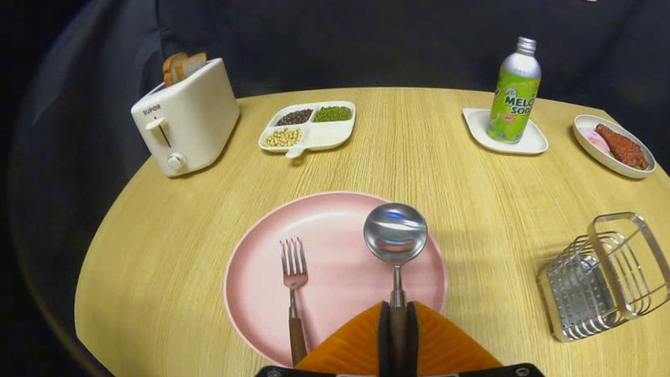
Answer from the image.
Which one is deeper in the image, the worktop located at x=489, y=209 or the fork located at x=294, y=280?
The worktop, by depth.

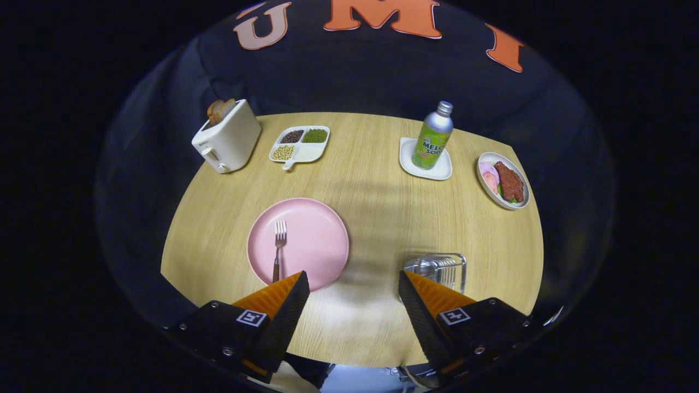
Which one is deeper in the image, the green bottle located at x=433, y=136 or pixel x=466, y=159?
Pixel x=466, y=159, by depth.

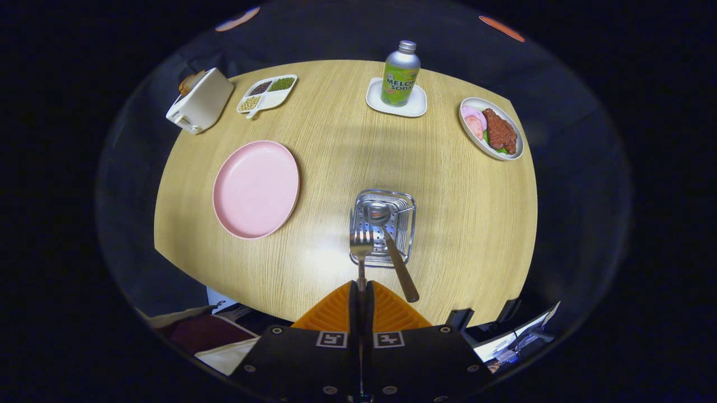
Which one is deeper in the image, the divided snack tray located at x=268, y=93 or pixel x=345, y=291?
The divided snack tray located at x=268, y=93, by depth.

